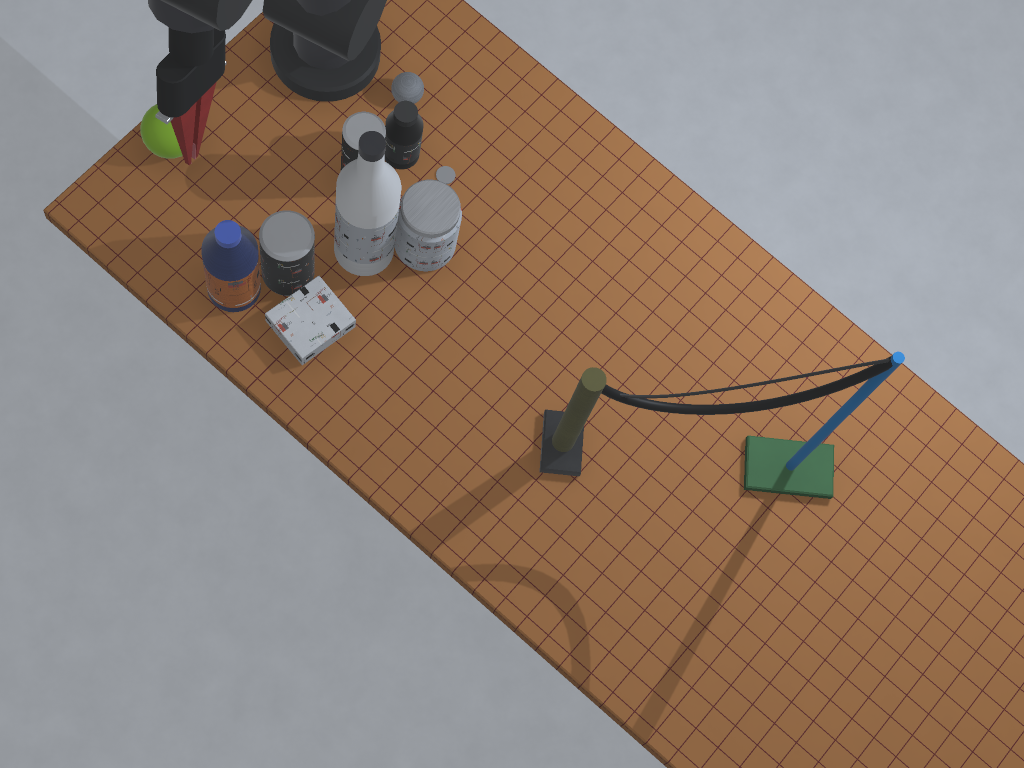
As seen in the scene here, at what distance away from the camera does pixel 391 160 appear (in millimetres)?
2191

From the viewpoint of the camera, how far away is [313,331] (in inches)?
82.52

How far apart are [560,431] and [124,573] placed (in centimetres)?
100.3

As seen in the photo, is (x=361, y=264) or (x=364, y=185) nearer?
(x=364, y=185)

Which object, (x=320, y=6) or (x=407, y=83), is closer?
(x=320, y=6)

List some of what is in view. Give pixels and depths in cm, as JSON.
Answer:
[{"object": "can", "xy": [287, 252], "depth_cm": 202.4}, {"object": "box", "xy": [310, 320], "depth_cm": 210.0}]

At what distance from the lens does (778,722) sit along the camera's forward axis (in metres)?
2.04

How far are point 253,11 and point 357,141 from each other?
111.3 centimetres

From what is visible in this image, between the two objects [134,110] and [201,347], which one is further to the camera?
[134,110]

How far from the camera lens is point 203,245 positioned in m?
2.01

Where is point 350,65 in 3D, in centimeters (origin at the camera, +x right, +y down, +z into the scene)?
(-20.9, -41.3, 220.8)

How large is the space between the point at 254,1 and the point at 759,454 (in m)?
1.46

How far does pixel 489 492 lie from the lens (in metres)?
2.09

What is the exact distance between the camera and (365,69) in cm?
220.8

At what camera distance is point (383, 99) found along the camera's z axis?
2237mm

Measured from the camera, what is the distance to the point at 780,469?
212.2 cm

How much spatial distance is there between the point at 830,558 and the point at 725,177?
1134mm

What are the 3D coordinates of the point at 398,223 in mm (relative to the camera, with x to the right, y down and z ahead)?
(-139, -197, 2088)
